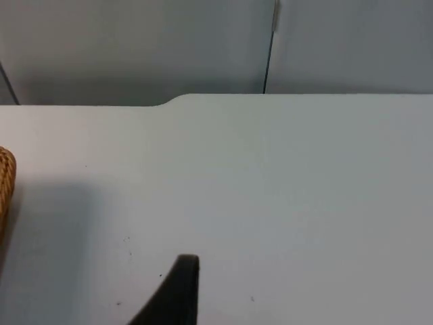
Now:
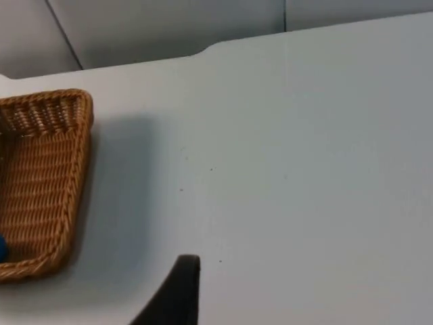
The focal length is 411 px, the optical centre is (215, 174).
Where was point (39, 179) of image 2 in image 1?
out of view
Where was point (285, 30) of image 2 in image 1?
[263, 91]
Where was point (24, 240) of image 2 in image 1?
out of view
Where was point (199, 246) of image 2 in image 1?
out of view
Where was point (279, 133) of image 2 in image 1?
[250, 231]
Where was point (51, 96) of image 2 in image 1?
out of view
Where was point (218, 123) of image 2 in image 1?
[177, 206]
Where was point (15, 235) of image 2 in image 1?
out of view
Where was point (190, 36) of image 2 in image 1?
[155, 81]
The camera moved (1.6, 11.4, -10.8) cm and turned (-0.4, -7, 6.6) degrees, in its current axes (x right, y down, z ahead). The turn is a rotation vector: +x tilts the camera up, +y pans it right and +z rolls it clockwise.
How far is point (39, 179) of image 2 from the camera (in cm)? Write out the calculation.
Same point in image 1: out of view, so can't triangulate
Depth by eye ~ 58.6 cm
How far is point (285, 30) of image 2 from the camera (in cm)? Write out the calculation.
Same point in image 1: (263, 91)
Lens distortion: small
Without the rotation = (263, 91) rotated by (0.4, 7, -6.6) degrees = (305, 78)
Parallax in y = 78 - 30 = 48 px
Pixels from centre = 78 - 174 = -96 px
Depth = (focal length * move down - pixels from centre * move ahead) / parallax = (411 * 11.4 - (-96) * (-10.8)) / 48 = (4685.4 - 1036.8) / 48 = 3648.6 / 48 = 76.0 cm
